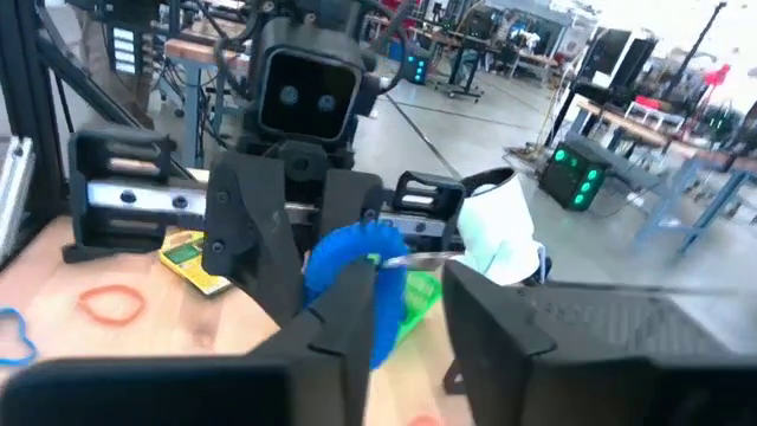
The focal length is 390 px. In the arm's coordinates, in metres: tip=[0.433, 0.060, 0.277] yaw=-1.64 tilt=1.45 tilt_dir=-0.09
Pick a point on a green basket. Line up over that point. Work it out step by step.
Green basket: pixel (424, 284)
Spot straight below the gripper: below the image
Gap right in the image: about 0.105 m
Gap up in the image: about 0.329 m
Image right, in the arm's axes = (cos(yaw), sin(yaw)) = (cos(-1.64), sin(-1.64)) = (-0.069, -0.998)
Image up, in the arm's axes = (-sin(yaw), cos(yaw)) = (0.998, -0.069)
Move = gap right * image right + gap up * image up = 0.105 * (-0.069, -0.998) + 0.329 * (0.998, -0.069) = (0.321, -0.127) m
Goal = tip + move = (0.433, 0.060) + (0.321, -0.127) = (0.754, -0.067) m
Length of the move = sqrt(0.321^2 + (-0.127)^2) = 0.345 m
Lined up to begin with (within 0.02 m)? 0.345 >= 0.02, so no
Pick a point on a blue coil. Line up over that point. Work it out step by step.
Blue coil: pixel (358, 240)
Spot straight below the gripper: below the image
Gap right in the image: about -0.016 m
Gap up in the image: about 0.021 m
Image right, in the arm's axes = (cos(yaw), sin(yaw)) = (cos(-1.64), sin(-1.64)) = (-0.069, -0.998)
Image up, in the arm's axes = (-sin(yaw), cos(yaw)) = (0.998, -0.069)
Move = gap right * image right + gap up * image up = -0.016 * (-0.069, -0.998) + 0.021 * (0.998, -0.069) = (0.022, 0.015) m
Goal = tip + move = (0.433, 0.060) + (0.022, 0.015) = (0.455, 0.075) m
Length of the move = sqrt(0.022^2 + 0.015^2) = 0.027 m
Lined up to begin with (within 0.02 m)? 0.027 >= 0.02, so no
